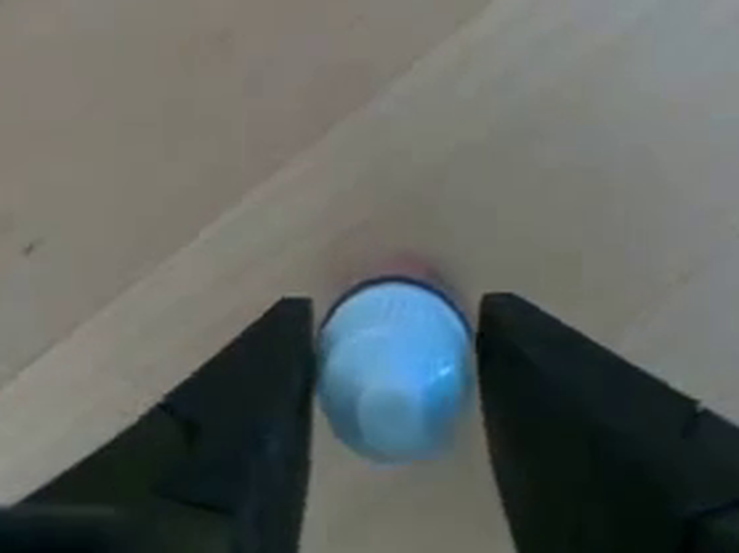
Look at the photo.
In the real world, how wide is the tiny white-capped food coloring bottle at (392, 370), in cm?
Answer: 1.6 cm
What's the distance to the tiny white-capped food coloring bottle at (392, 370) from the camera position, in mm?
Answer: 86 mm
